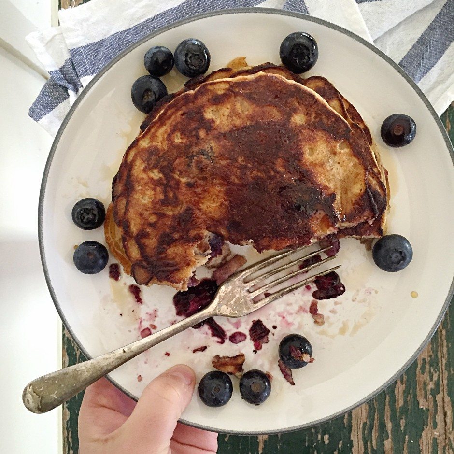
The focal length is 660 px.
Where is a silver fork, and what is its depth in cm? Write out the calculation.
Position in the image: (222, 304)
Opposite edges: (24, 403), (329, 248)
Apparent size = √((329 - 24)² + (403 - 248)²) = 342 px
Actual size ≈ 17.7 cm
Distance from the camera = focal length · actual size / apparent size = 660 · 17.7 / 342 = 34.2 cm
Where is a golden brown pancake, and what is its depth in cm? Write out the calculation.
Position in the image: (240, 175)
Opposite edges: (114, 208), (367, 142)
Apparent size = √((367 - 114)² + (208 - 142)²) = 261 px
Actual size ≈ 13.3 cm
Distance from the camera = focal length · actual size / apparent size = 660 · 13.3 / 261 = 33.6 cm
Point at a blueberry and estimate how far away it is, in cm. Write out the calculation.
Position in the image: (299, 52)
Opposite edges: (298, 73), (300, 31)
Apparent size = √((300 - 298)² + (73 - 31)²) = 42 px
Actual size ≈ 2.2 cm
Distance from the camera = focal length · actual size / apparent size = 660 · 2.2 / 42 = 34.6 cm
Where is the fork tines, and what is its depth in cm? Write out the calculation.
Position in the image: (284, 277)
Opposite edges: (248, 286), (335, 255)
Apparent size = √((335 - 248)² + (286 - 255)²) = 92 px
Actual size ≈ 5.0 cm
Distance from the camera = focal length · actual size / apparent size = 660 · 5.0 / 92 = 35.9 cm
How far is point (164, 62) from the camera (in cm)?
34.8
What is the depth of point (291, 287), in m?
0.354
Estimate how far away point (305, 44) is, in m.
0.342
